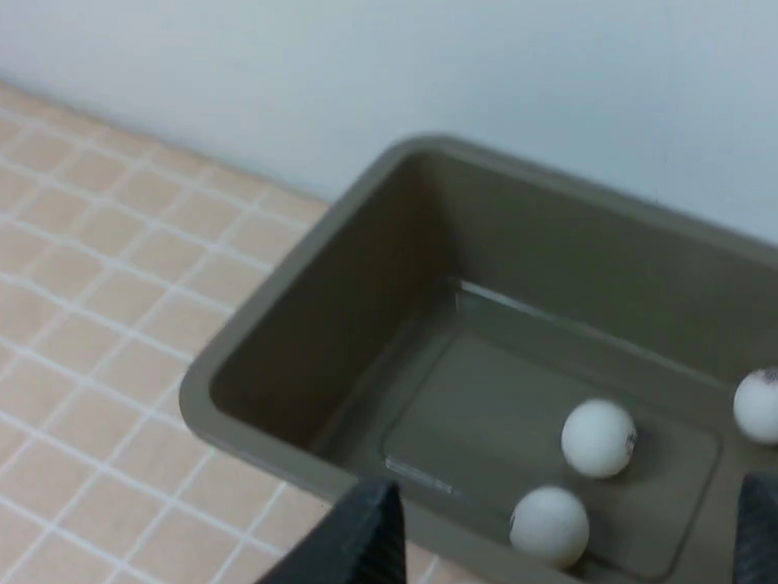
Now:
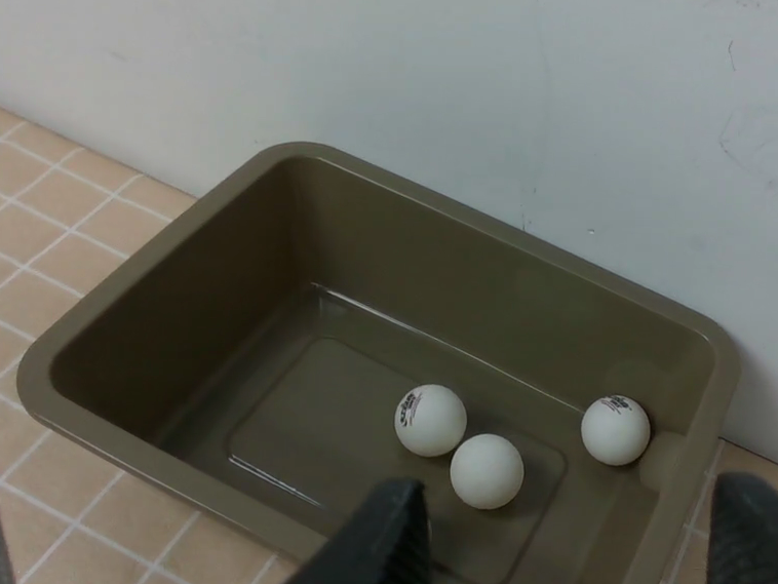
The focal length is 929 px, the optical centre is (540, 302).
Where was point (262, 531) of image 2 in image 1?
[424, 537]
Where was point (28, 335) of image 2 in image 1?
[186, 355]
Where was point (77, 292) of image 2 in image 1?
[227, 308]
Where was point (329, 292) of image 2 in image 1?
[464, 285]
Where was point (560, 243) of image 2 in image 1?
[697, 215]
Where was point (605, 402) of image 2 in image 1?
[757, 376]
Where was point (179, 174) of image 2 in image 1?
[308, 178]
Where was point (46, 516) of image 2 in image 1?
[219, 529]
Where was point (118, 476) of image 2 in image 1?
[281, 488]
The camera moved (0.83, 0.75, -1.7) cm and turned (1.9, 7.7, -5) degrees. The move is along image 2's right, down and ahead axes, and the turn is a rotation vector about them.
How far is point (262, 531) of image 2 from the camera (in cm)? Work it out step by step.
Match in image 1: (424, 537)
Lens distortion: small
Without the rotation = (424, 537) rotated by (-1.9, -7.7, 5) degrees = (270, 560)
Disparity in y = 560 - 531 = 29 px
Pixels from centre = 560 - 302 = 258 px
Depth = (focal length × move down - pixels from centre × move ahead) / disparity = (929 × 0.75 - 258 × (-1.7)) / 29 = (696.75 - (-438.6)) / 29 = 1135.35 / 29 = 39.1 cm
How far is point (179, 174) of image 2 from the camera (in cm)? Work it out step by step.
Match in image 1: (308, 178)
Lens distortion: small
Without the rotation = (308, 178) rotated by (-1.9, -7.7, 5) degrees = (182, 178)
Disparity in y = 178 - 174 = 4 px, too small to triangulate
Depth ≈ 63.9 cm
